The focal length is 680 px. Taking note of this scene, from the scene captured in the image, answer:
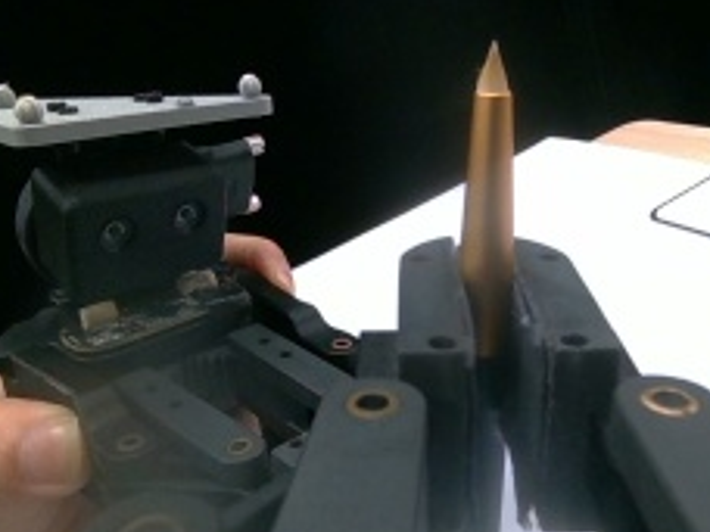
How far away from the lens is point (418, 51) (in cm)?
137.6

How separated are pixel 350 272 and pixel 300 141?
84.1cm

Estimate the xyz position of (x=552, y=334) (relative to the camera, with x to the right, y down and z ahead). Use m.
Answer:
(0.022, 0.008, 0.075)

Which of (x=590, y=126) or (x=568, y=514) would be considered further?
(x=590, y=126)

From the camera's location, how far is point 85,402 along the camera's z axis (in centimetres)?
14.8

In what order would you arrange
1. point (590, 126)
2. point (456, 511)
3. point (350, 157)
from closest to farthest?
point (456, 511), point (350, 157), point (590, 126)

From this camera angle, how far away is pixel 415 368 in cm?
7.5

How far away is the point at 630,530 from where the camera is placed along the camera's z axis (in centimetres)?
6.7

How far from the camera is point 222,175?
0.179 metres

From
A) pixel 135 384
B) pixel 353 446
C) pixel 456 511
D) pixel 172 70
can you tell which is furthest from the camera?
pixel 172 70

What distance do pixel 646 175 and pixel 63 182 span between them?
43.3 centimetres

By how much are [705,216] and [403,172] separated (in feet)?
3.927

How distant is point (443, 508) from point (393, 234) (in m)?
0.477

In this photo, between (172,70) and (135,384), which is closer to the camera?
(135,384)

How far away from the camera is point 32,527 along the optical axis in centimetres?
20.0

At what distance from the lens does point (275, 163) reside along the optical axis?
131.5 centimetres

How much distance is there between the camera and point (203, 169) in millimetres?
173

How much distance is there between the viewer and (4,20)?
111.9 cm

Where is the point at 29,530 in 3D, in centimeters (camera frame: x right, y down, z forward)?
(-9.1, 7.4, 20.0)

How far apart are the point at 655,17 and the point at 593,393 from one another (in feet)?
4.811

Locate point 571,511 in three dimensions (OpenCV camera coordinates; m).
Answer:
(0.025, 0.029, 0.077)

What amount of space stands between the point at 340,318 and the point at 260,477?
1.086 ft

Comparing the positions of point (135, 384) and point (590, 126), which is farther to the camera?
point (590, 126)
